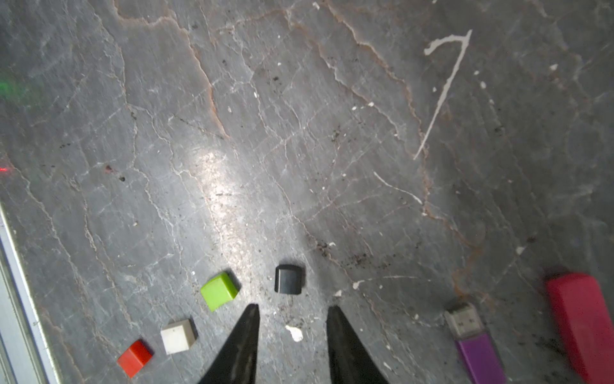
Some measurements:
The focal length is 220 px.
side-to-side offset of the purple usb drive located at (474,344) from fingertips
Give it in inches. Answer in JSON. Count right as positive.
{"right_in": 4.0}
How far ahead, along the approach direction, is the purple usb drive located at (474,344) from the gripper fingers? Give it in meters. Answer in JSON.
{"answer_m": 0.012}
